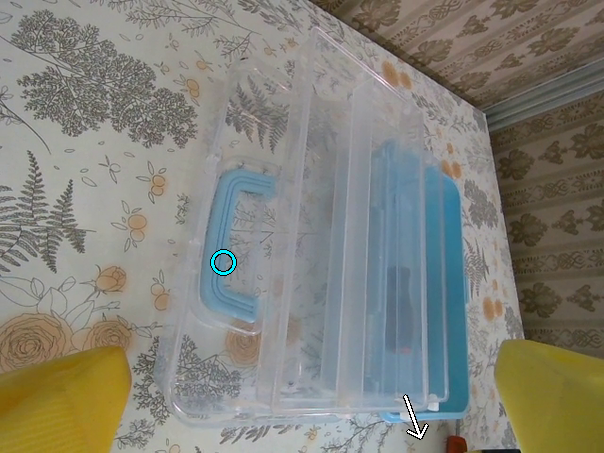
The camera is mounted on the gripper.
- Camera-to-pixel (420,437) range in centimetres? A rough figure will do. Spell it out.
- Forty-three centimetres
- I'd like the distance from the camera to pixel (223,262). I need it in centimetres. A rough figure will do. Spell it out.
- Thirty centimetres
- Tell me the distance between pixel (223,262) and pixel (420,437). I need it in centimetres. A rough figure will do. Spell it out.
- Thirty-two centimetres
